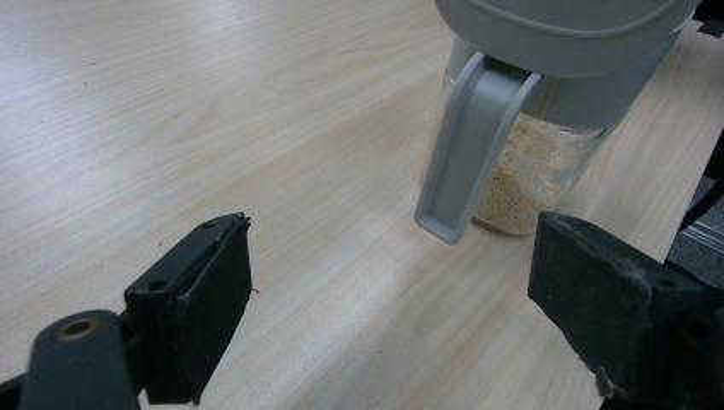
How far does the jar @ column 533, row 168 lie from the point of view of this shot in centimetres? about 15.7 cm
Judging from the image, how far is the spot at pixel column 525, row 117 from the spot at pixel column 335, row 113 in centimetres? about 13.5 cm
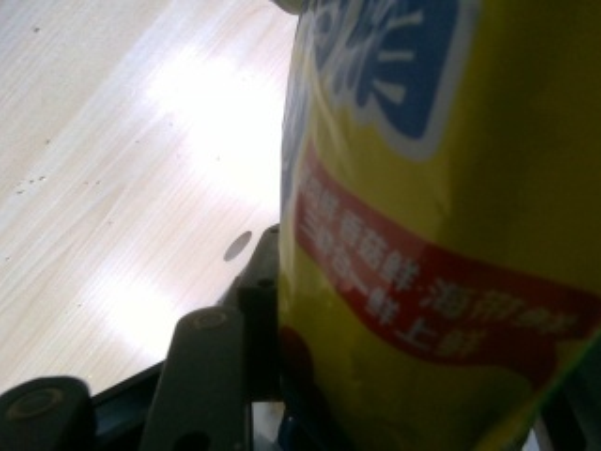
How far does the spot at pixel column 121, row 85 lie from the point of view of this shot in centimetres? about 21.9 cm
Judging from the image, how far is the spot at pixel column 245, row 162 from the spot at pixel column 237, row 143 in centimetres? about 3.7 cm
